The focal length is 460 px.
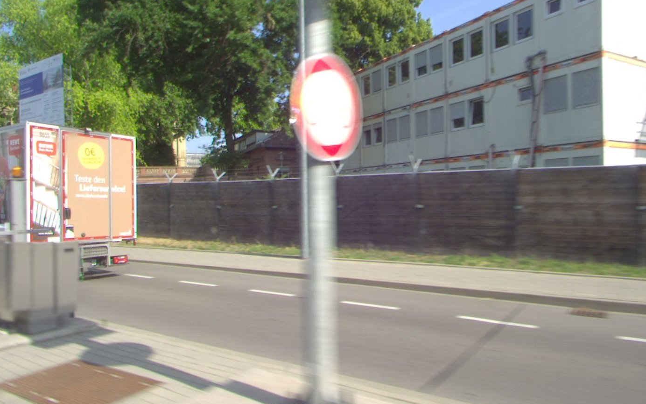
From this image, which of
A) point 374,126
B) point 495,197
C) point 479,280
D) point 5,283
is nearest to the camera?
point 5,283

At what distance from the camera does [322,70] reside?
8.62 feet

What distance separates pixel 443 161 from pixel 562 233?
11.5m

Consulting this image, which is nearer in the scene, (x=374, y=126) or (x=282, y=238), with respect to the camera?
(x=282, y=238)

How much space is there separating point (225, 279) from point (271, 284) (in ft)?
4.29

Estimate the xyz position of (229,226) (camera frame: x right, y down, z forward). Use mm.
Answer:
(-3153, 806, 15898)

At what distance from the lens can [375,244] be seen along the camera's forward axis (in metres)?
12.5

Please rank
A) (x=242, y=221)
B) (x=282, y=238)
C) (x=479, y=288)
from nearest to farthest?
(x=479, y=288)
(x=282, y=238)
(x=242, y=221)

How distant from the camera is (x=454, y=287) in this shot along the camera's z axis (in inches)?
312

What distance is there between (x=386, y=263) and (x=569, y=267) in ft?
12.6

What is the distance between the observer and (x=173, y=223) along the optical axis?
687 inches

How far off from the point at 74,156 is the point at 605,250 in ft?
35.6

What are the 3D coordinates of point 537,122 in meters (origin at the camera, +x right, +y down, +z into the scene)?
(7.97, -2.84, 16.46)

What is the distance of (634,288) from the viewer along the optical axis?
23.5 ft

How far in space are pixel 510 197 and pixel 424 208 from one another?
2185 millimetres

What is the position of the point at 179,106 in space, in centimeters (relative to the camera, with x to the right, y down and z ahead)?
(-1792, -1153, 5888)

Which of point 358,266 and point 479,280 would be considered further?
point 358,266

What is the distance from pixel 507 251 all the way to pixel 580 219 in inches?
67.3

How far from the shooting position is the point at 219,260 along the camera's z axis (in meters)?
12.4

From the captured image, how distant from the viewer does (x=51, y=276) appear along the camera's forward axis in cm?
498

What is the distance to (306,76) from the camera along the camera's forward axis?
2526mm

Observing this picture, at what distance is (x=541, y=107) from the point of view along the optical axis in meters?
16.4

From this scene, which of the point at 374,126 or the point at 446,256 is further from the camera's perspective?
the point at 374,126
